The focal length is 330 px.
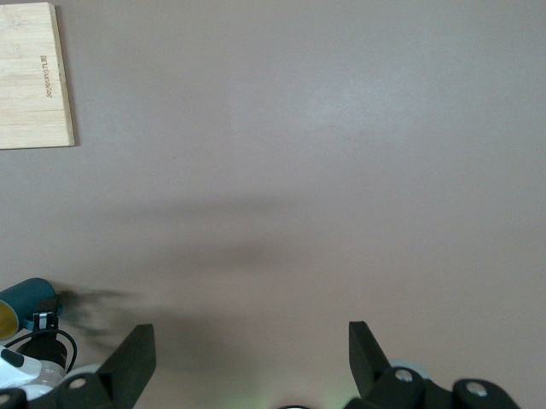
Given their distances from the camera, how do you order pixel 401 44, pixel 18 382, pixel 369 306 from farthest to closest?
pixel 369 306, pixel 401 44, pixel 18 382

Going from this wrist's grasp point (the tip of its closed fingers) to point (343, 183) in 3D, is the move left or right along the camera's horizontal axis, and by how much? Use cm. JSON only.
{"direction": "right", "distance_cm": 13.3}

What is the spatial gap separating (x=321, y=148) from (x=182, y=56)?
288 millimetres

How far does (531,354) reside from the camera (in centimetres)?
62.4

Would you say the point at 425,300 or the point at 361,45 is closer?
the point at 361,45

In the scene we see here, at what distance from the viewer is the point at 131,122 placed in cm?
59.5

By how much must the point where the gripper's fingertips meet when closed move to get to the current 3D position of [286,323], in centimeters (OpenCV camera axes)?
(3.2, 17.1, 48.2)

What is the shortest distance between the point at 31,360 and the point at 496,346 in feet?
2.58

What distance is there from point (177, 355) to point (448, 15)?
79.6 centimetres

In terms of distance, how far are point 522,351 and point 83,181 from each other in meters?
0.90

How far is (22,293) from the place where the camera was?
0.59 m

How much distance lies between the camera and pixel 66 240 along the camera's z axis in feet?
2.12

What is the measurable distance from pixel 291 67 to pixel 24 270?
0.66 metres

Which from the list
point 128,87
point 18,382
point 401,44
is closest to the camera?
point 18,382

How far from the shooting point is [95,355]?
2.262 feet

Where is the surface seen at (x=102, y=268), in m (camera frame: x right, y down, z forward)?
(-0.342, 0.125, 0.652)

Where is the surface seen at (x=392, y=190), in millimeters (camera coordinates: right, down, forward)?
(209, -27, 587)

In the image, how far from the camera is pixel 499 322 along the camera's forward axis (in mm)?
617

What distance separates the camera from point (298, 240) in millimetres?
615

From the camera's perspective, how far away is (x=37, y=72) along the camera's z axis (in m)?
0.57

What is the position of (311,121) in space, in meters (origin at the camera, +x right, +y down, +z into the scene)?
(0.064, -0.147, 0.574)

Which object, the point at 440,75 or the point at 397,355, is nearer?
the point at 440,75

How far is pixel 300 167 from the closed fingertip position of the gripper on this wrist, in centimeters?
44.9

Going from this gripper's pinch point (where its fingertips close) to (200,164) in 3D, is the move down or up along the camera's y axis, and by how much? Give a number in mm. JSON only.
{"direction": "up", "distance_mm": 136}

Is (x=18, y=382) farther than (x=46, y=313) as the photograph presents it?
No

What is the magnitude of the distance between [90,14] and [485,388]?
717mm

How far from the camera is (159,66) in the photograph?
0.57 meters
